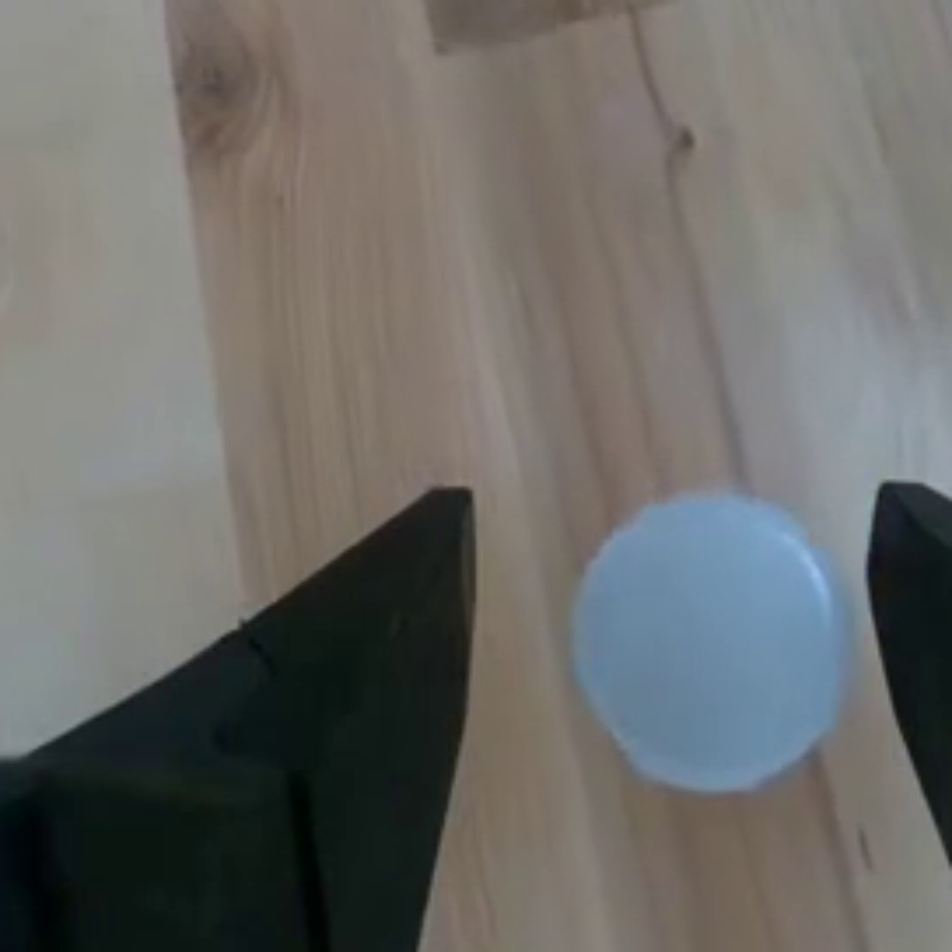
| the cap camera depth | 10.4cm |
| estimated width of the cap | 2.6cm |
